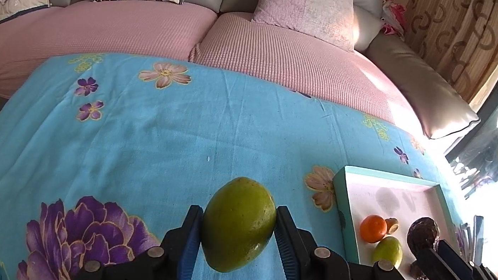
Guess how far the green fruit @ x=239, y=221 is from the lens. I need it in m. About 0.099 m from the camera.
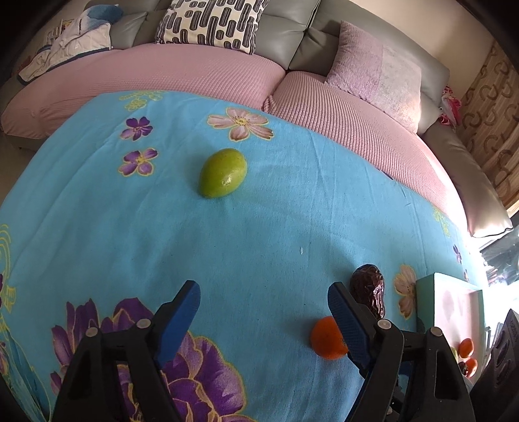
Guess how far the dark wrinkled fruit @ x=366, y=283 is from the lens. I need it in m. About 0.150 m from the camera.
